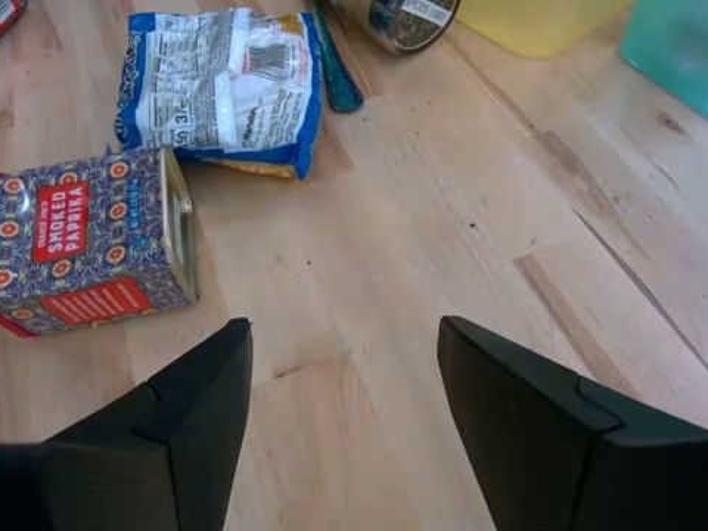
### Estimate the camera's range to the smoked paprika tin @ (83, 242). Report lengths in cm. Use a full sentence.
The smoked paprika tin @ (83, 242) sits 18.0 centimeters from the camera.

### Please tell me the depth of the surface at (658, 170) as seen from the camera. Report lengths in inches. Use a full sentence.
The camera is separated from the surface at (658, 170) by 10.3 inches.

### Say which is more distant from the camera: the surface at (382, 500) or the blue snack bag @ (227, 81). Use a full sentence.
Seen from the camera, of the surface at (382, 500) and the blue snack bag @ (227, 81) the further one is the blue snack bag @ (227, 81).

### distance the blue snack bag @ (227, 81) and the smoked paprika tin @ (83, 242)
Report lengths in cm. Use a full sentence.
The distance separating the blue snack bag @ (227, 81) and the smoked paprika tin @ (83, 242) is roughly 11.1 centimeters.

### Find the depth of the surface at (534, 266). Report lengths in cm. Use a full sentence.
Seen from the camera, the surface at (534, 266) lies at a depth of 23.0 centimeters.

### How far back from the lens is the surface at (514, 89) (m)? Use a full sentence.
From the viewpoint of this photo, the surface at (514, 89) is 0.292 meters away.

